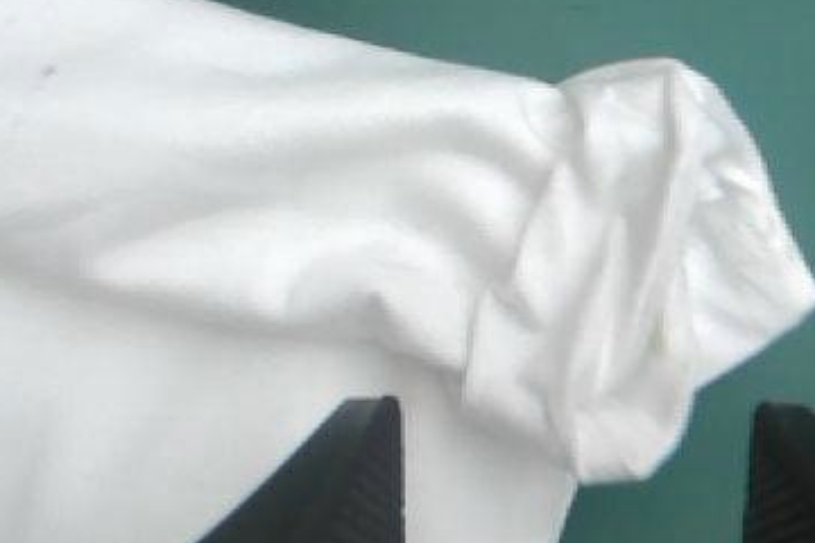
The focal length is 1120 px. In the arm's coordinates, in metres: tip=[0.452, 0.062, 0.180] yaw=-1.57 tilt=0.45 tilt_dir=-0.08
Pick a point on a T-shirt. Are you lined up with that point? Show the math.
T-shirt: pixel (637, 283)
Spot straight below the gripper: (554, 417)
Error right in the picture ~ 0.013 m
Error up in the picture ~ 0.022 m
Picture right, in the arm's axes = (cos(yaw), sin(yaw)) = (cos(-1.57), sin(-1.57)) = (0.001, -1.000)
Picture up, in the arm's axes = (-sin(yaw), cos(yaw)) = (1.000, 0.001)
Move = error right * picture right + error up * picture up = 0.013 * (0.001, -1.000) + 0.022 * (1.000, 0.001) = (0.022, -0.013) m
Goal = tip + move = (0.452, 0.062) + (0.022, -0.013) = (0.474, 0.049) m
Length of the move = sqrt(0.022**2 + (-0.013)**2) = 0.026 m
Lined up (within 0.02 m)? 0.026 >= 0.02, so no
